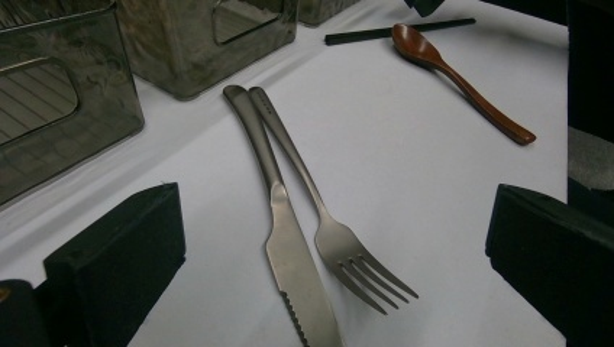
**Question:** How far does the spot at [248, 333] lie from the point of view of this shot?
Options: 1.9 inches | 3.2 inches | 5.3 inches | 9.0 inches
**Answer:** 5.3 inches

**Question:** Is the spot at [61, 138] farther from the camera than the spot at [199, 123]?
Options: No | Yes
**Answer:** No

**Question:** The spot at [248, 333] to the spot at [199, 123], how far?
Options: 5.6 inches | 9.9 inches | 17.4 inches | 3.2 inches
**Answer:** 5.6 inches

